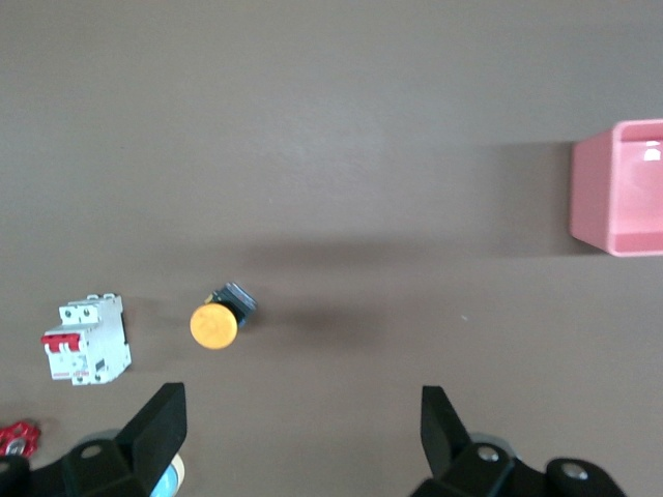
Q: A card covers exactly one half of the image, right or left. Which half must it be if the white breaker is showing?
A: right
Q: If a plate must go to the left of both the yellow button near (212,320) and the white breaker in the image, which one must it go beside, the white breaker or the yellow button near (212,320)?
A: the white breaker
